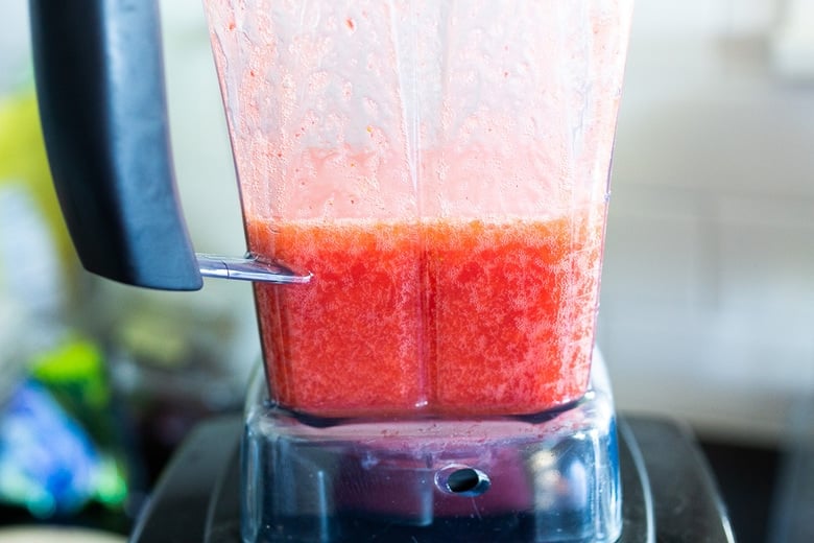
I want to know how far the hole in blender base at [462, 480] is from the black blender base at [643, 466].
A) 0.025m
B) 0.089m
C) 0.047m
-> B) 0.089m
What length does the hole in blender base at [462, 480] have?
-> 0.016m
